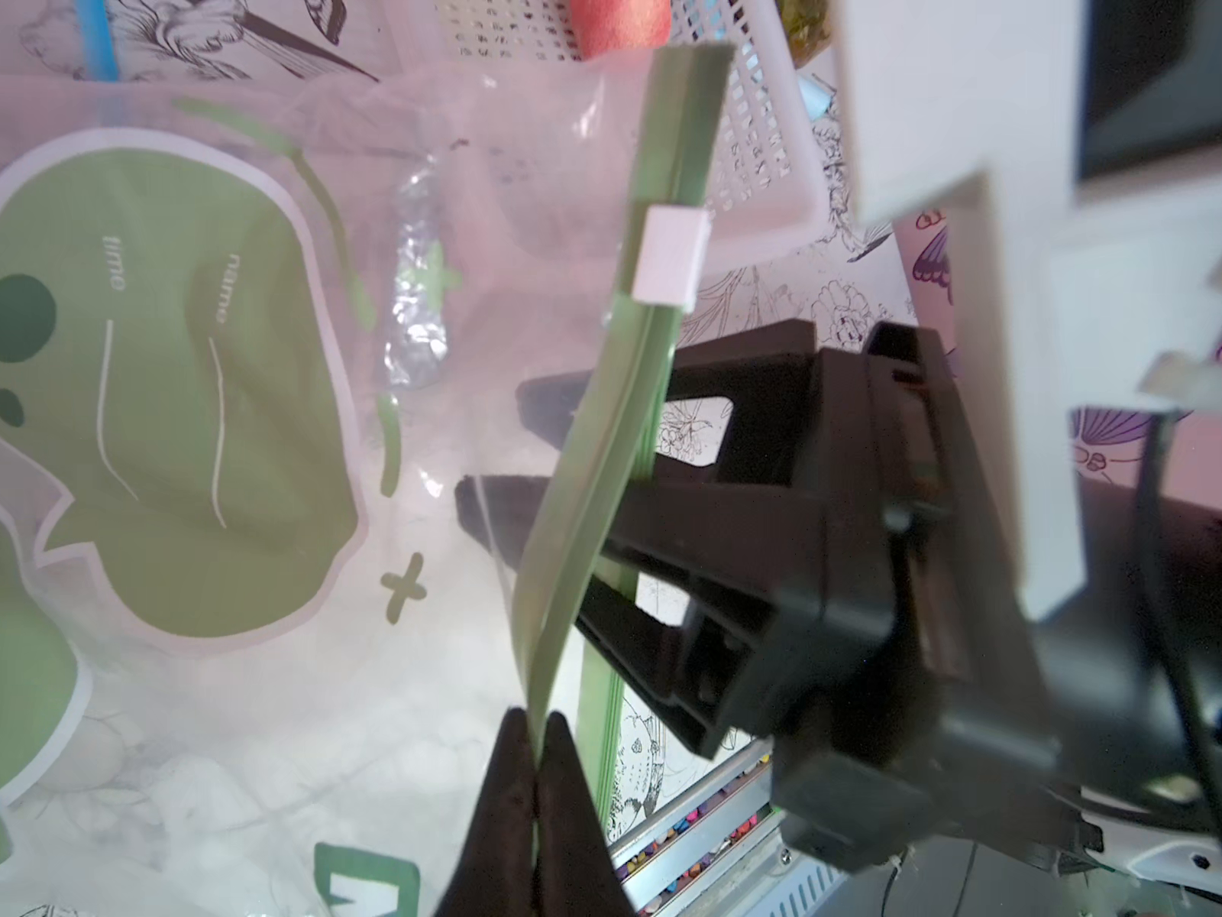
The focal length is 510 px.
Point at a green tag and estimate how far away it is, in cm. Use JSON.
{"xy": [365, 883], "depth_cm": 26.1}
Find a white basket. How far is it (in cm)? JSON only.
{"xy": [767, 183], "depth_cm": 36.8}
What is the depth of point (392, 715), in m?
0.273
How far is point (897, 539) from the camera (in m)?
0.088
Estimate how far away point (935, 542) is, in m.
0.086
